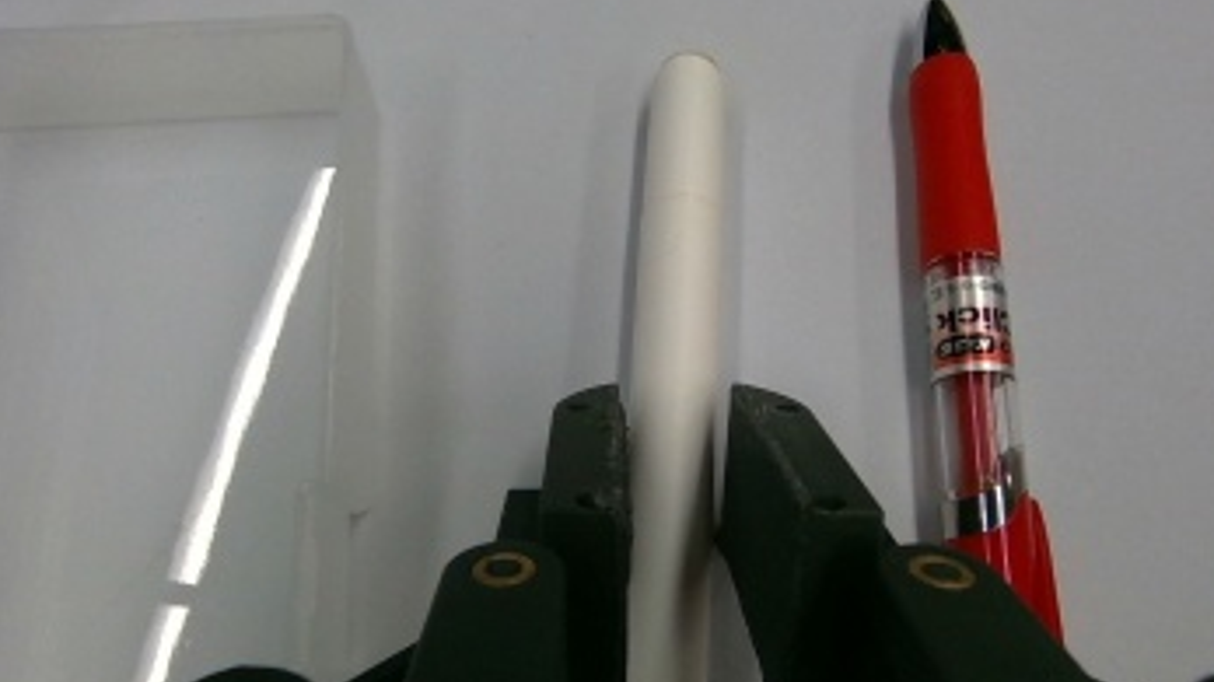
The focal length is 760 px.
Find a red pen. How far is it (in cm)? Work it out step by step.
Position in the image: (991, 512)
Opposite edges: (927, 328), (1010, 316)
Size in pixels = √((1010 - 927)² + (328 - 316)²) = 84 px
Actual size ≈ 1.2 cm
Distance = focal length × actual size / size in pixels = 760 × 1.2 / 84 = 10.9 cm
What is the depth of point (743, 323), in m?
0.12
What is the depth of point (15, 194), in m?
0.13
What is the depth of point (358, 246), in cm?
12.5
